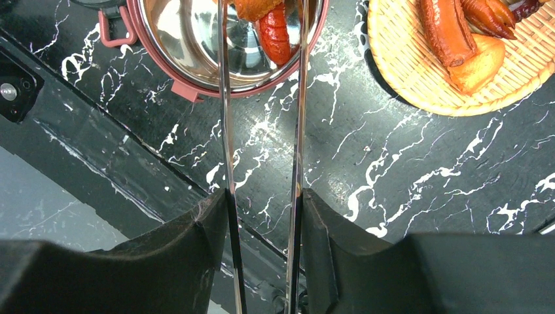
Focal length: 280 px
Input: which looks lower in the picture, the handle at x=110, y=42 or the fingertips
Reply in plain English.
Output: The fingertips are lower in the picture.
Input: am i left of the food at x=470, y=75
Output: yes
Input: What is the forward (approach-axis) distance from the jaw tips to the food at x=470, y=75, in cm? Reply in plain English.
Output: The gripper's remaining advance to be level with the food at x=470, y=75 is 13.1 centimetres.
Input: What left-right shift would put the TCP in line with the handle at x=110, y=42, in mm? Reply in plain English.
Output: Measured left/right from the fingertips, the handle at x=110, y=42 sits 166 millimetres to the left.
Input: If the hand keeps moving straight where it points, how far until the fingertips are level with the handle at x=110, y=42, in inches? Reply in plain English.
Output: For the fingertips to be even with the handle at x=110, y=42, the arm must advance 8.1 inches.
